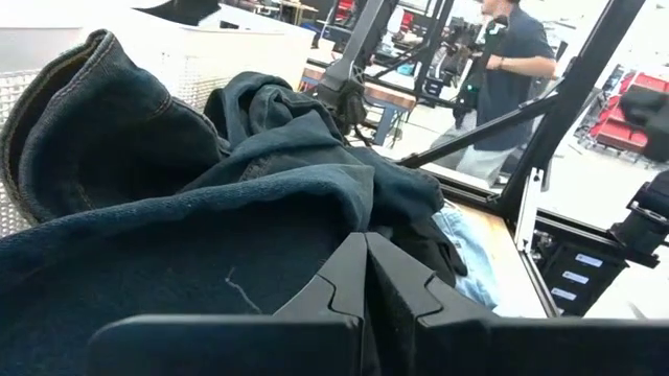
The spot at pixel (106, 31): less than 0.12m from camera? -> no
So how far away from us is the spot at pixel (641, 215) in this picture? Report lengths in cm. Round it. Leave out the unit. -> 63
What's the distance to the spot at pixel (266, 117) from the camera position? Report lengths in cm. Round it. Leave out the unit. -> 28
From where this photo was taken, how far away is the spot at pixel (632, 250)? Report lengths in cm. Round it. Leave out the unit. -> 64
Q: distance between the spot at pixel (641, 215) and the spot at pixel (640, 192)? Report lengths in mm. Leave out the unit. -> 44
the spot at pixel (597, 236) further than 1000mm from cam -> no
